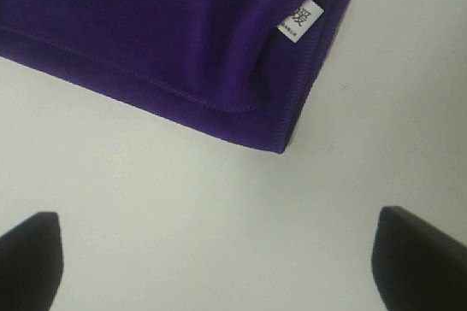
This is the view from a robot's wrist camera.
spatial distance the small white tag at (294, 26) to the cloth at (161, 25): 3.4 inches
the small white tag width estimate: 0.6 inches
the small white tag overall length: 1.0 inches
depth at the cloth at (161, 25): 11.0 inches
